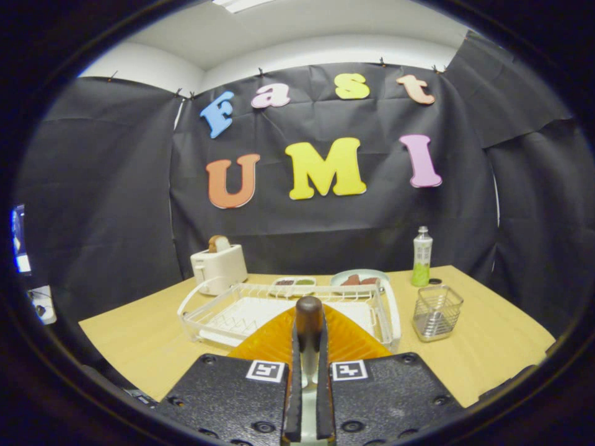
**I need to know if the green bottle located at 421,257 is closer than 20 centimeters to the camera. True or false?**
False

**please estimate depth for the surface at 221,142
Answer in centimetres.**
96.4

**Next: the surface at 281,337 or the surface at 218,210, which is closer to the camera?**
surface at 281,337

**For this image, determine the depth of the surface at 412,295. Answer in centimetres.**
46.4

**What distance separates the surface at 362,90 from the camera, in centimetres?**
80.4

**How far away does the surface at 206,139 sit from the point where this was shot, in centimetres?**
98.9

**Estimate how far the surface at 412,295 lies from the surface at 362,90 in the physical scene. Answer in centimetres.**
113.0

